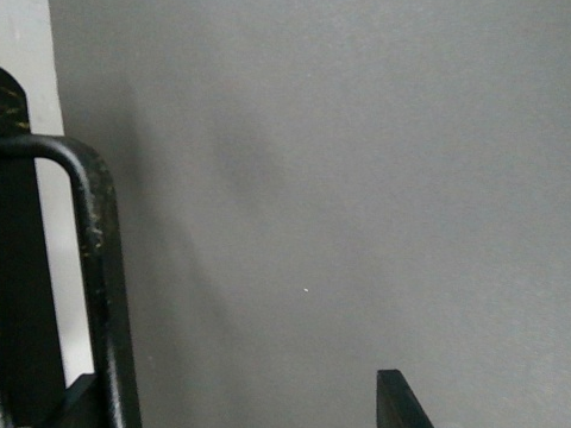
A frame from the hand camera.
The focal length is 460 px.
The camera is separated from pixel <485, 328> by 0.28m.
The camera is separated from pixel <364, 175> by 0.28m.
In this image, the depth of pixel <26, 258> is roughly 0.15m.
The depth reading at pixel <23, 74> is 0.16m.
